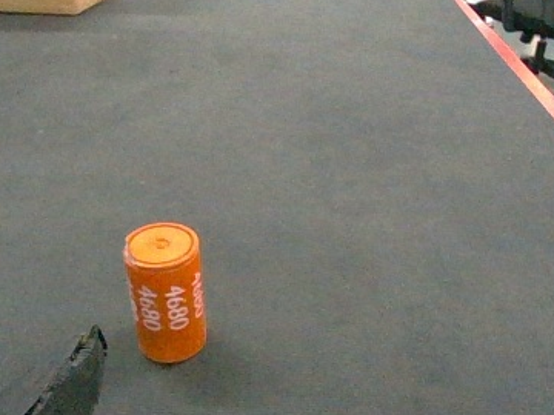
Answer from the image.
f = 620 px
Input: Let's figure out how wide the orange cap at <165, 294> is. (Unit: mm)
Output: It's about 44 mm across.
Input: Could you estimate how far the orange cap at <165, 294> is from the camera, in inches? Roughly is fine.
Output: I'd say 15 in.
